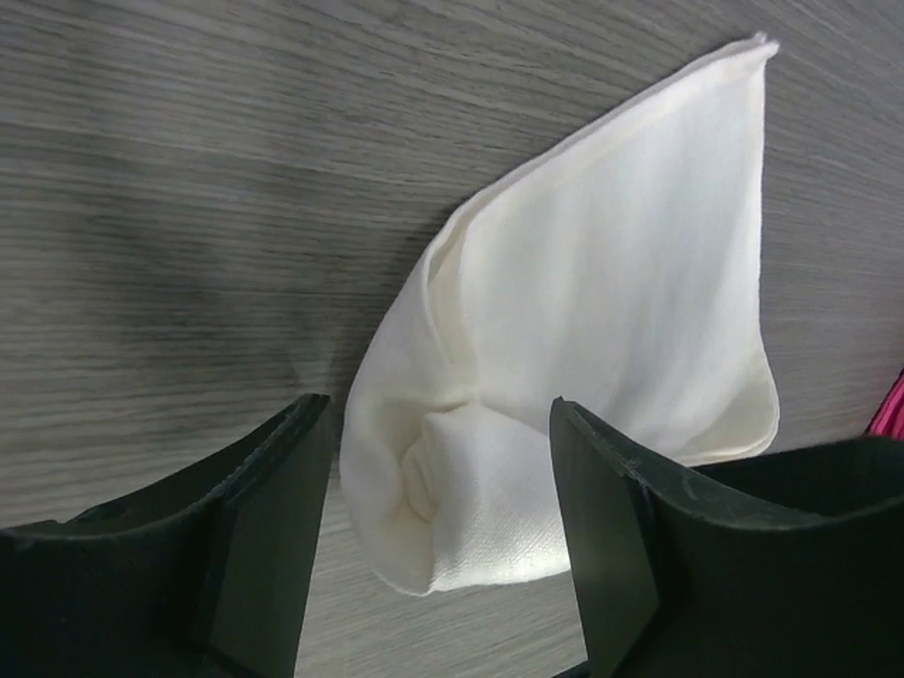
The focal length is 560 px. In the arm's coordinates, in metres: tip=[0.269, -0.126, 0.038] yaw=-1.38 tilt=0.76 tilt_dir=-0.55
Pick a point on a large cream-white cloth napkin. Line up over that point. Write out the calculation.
Large cream-white cloth napkin: at (595, 278)
Spot straight below the gripper: (398, 379)
Error right in the picture ≈ 0.086 m
Error up in the picture ≈ 0.020 m
Picture right, in the arm's axes = (cos(yaw), sin(yaw)) = (cos(-1.38), sin(-1.38)) = (0.190, -0.982)
Picture up, in the arm's axes = (-sin(yaw), cos(yaw)) = (0.982, 0.190)
Move = error right × picture right + error up × picture up = 0.086 × (0.190, -0.982) + 0.020 × (0.982, 0.190) = (0.036, -0.081) m
New position = tip + move = (0.269, -0.126) + (0.036, -0.081) = (0.305, -0.207) m
Length of the move = √(0.036² + (-0.081)²) = 0.089 m
Lined up already (within 0.02 m)? 0.089 ≥ 0.02, so no
